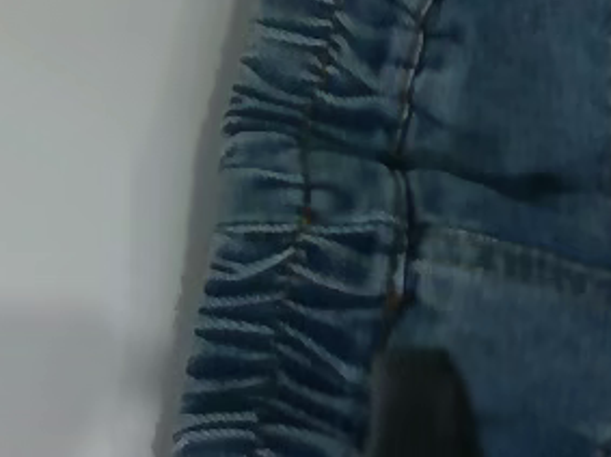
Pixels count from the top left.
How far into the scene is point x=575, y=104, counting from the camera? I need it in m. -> roughly 0.315 metres
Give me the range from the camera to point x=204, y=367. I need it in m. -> roughly 0.278 metres
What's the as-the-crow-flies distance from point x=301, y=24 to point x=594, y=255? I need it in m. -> roughly 0.082 metres
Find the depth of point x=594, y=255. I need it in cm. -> roughly 29.3 centimetres
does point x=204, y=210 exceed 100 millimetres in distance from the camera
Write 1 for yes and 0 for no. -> 1
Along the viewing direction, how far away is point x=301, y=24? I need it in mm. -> roughly 293 millimetres
